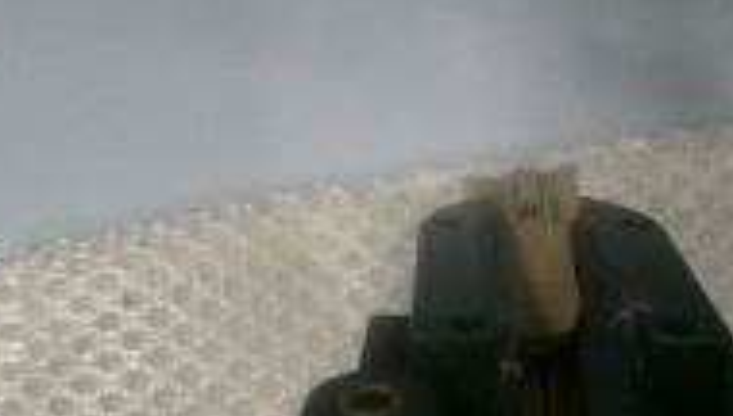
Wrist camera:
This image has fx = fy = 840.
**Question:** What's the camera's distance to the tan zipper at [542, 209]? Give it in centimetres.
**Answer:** Depth: 10 cm.

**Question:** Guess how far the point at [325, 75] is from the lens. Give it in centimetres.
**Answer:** Close to 13 cm.

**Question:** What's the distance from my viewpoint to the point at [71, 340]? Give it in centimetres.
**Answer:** Looks like 12 cm.

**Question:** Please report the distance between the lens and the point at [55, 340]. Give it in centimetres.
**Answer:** The depth is 12 cm.

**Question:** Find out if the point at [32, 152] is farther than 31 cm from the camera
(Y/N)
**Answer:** N.

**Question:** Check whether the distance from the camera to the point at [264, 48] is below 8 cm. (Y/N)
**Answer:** N.

